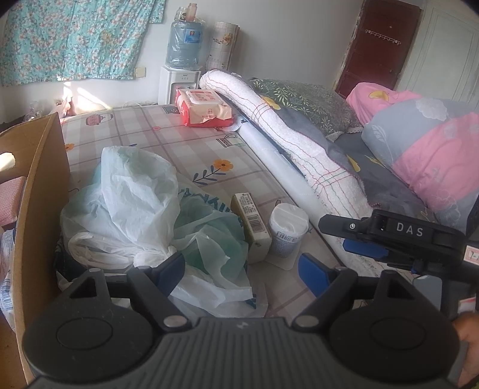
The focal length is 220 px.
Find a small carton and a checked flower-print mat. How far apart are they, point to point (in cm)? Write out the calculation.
Small carton: at (251, 227), depth ≈ 24.8 cm
Checked flower-print mat: at (168, 140), depth ≈ 44.0 cm
Offset in the image plane ≈ 23.2 cm
Depth offset = 44.0 − 24.8 = 19.2 cm
Straight-line distance = √(offset in the image plane² + depth offset²) = √(23.2² + 19.2²) = 30.1 cm
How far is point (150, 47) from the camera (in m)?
1.342
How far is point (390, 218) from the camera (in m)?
0.135
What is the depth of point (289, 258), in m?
0.294
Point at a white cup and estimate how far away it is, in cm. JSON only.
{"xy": [287, 230], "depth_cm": 24.9}
